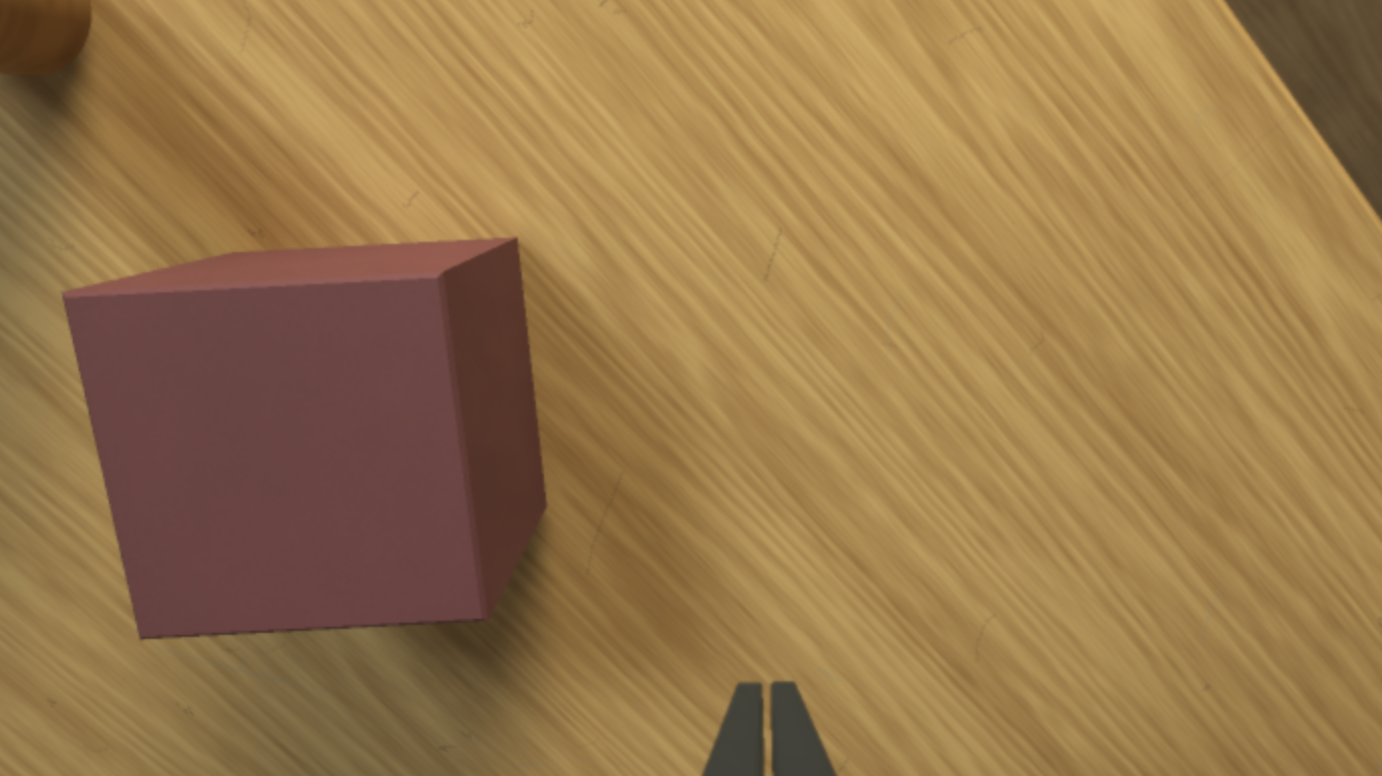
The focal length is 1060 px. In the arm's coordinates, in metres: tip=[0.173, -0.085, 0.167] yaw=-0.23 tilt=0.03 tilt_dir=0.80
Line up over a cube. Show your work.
Cube: at (315, 434)
Spot straight below the gripper: (751, 415)
Error right in the image ~ -0.067 m
Error up in the image ~ 0.014 m
Image right, in the arm's axes = (cos(yaw), sin(yaw)) = (cos(-0.23), sin(-0.23)) = (0.974, -0.228)
Image up, in the arm's axes = (-sin(yaw), cos(yaw)) = (0.228, 0.974)
Move = error right * image right + error up * image up = -0.067 * (0.974, -0.228) + 0.014 * (0.228, 0.974) = (-0.062, 0.029) m
Target = tip + move = (0.173, -0.085) + (-0.062, 0.029) = (0.111, -0.056) m
Distance to move = sqrt((-0.062)**2 + 0.029**2) = 0.068 m
Already lined up (within 0.02 m)? 0.068 >= 0.02, so no
